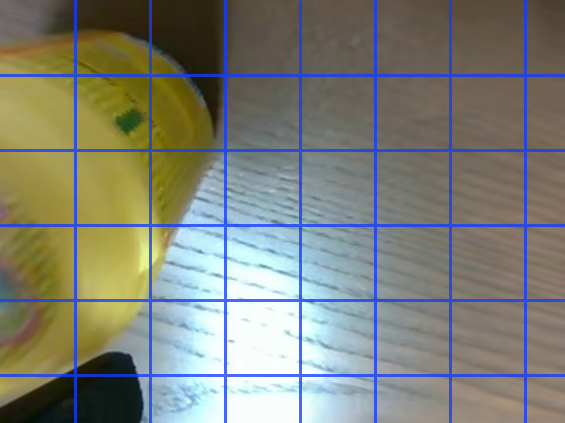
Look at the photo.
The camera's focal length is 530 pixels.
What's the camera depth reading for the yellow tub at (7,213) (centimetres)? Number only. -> 8.5
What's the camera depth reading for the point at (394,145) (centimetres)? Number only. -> 16.9
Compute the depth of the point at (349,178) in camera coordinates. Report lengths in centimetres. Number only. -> 17.4
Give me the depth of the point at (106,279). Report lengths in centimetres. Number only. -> 9.6
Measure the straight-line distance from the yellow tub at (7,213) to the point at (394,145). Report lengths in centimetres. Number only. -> 11.6
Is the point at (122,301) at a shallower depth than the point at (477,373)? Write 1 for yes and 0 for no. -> 1
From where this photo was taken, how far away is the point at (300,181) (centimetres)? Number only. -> 17.5
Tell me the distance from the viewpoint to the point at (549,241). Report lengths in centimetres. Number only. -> 18.1
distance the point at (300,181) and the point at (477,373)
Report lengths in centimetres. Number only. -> 10.8
